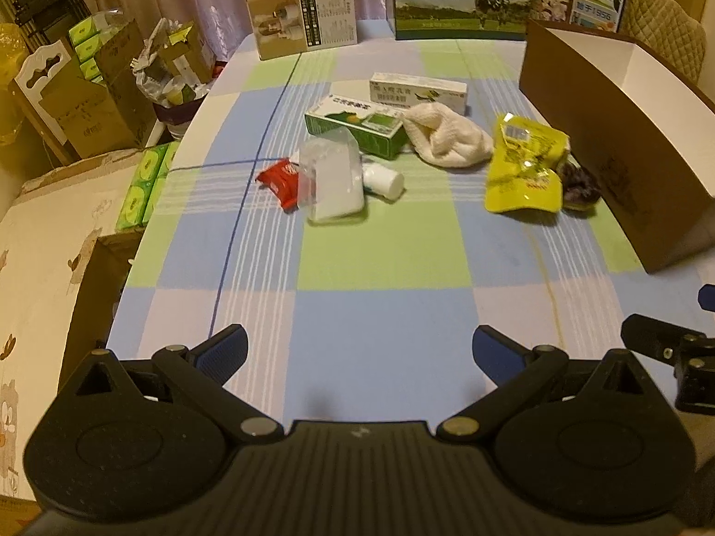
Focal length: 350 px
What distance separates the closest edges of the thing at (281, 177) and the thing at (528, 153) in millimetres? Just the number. 186
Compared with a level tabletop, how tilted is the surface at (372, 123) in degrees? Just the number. 3
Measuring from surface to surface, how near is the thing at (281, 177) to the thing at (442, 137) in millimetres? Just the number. 121
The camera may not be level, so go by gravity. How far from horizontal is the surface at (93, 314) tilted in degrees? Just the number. 85
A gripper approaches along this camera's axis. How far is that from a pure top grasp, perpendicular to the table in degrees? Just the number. 31
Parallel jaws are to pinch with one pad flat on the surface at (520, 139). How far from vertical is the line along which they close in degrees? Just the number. 22
